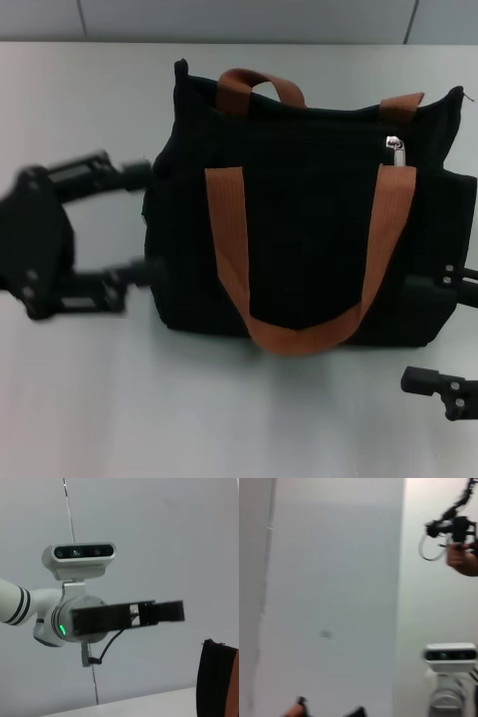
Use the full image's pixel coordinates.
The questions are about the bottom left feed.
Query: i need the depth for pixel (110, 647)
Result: 35.7 in.
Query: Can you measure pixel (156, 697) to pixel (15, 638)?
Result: 13.1 in.
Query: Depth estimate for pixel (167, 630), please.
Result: 36.8 in.
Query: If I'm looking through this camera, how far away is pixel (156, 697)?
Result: 34.9 in.
